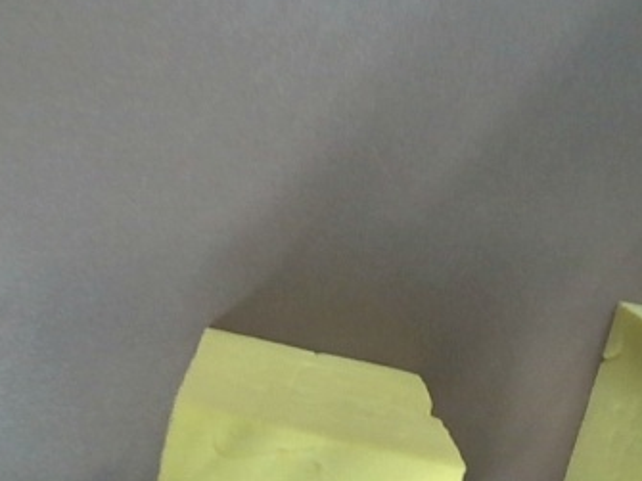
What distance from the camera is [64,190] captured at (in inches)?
7.80

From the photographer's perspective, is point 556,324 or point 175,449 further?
point 556,324

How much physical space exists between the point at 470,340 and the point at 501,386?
0.017 metres

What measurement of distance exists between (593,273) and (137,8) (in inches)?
5.53

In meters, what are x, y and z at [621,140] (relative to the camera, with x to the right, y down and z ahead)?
(0.080, -0.026, 0.199)

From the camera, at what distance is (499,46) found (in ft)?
0.637

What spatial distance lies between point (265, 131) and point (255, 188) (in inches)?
0.60

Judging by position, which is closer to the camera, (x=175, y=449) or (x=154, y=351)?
(x=175, y=449)

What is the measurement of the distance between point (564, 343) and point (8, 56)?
169 millimetres

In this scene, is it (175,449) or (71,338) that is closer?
(175,449)

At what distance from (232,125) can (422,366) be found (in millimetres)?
84

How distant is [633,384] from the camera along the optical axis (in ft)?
0.623

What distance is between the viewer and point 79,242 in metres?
0.200

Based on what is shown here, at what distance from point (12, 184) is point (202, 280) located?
2.23 inches

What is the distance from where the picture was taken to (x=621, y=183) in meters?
0.201

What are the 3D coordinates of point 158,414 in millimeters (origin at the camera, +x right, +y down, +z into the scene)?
(-46, 50, 208)

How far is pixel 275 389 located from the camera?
0.538 ft

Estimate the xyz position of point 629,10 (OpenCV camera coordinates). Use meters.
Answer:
(0.079, -0.059, 0.193)

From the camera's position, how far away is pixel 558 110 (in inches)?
7.76

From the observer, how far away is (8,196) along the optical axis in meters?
0.198

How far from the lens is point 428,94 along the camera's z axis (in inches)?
7.71
